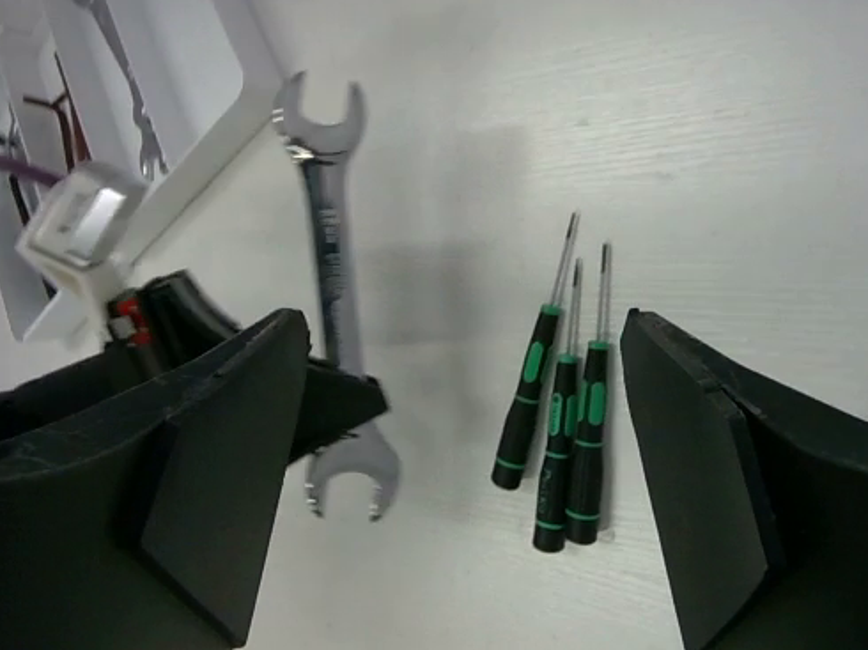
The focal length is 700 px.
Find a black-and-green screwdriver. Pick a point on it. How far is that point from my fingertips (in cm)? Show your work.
Where the fingertips would meet: pixel (461, 325), depth ~ 14.9 cm
Black-and-green screwdriver: pixel (583, 500), depth ~ 33.5 cm
Forward = object depth - fingertip depth = 33.5 - 14.9 = 18.6 cm
Right of the fingertips ~ 5.9 cm
Down from the fingertips ~ 11.1 cm
Straight-line distance = sqrt(forward**2 + right**2 + down**2) = sqrt(18.6**2 + 5.9**2 + 11.1**2) = 22.4 cm
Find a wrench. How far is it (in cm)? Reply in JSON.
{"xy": [319, 149], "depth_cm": 31.6}
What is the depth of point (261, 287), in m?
0.490
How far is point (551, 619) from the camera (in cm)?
35.8
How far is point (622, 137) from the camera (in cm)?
34.4
